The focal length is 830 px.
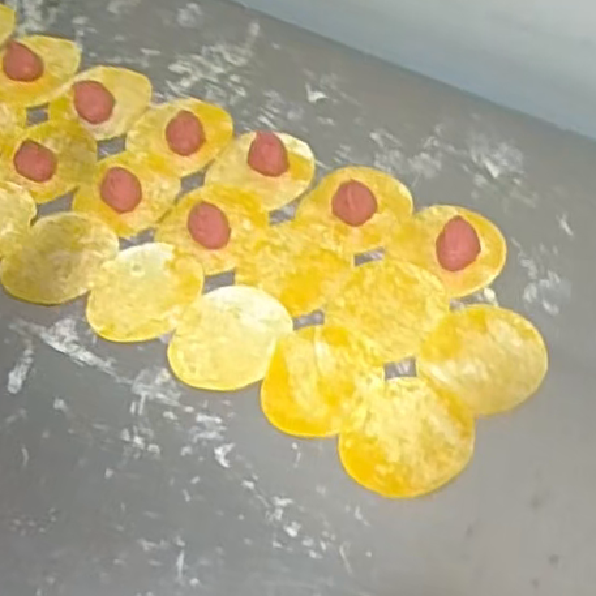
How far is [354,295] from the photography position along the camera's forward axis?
2.032 feet

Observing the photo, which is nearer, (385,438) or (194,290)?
(385,438)

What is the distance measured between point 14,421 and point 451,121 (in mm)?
424

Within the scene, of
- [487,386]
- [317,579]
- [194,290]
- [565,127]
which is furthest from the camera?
[565,127]

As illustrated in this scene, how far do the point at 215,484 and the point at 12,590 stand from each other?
0.143 metres

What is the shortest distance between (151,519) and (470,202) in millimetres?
341

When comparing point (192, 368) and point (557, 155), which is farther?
point (557, 155)

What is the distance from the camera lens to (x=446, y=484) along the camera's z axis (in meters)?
0.537

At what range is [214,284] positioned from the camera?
634mm

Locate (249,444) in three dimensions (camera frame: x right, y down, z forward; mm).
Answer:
(-33, 100, 563)

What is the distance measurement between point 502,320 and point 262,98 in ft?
0.973

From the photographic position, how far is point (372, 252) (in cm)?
64.0

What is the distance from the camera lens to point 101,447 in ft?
1.874

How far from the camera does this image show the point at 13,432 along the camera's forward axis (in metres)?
0.582

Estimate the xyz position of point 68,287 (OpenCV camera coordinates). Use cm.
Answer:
(-17.6, -0.8, 64.1)

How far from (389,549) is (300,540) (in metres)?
0.057

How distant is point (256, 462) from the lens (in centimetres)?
55.6

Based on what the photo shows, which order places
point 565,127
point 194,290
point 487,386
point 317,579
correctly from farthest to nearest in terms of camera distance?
point 565,127, point 194,290, point 487,386, point 317,579

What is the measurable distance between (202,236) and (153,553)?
0.808 ft

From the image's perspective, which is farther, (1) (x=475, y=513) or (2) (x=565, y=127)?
(2) (x=565, y=127)

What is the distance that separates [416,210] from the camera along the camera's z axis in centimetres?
65.6

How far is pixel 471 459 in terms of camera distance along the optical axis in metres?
0.545

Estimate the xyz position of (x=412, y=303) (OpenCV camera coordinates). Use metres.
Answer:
(0.085, 0.004, 0.611)
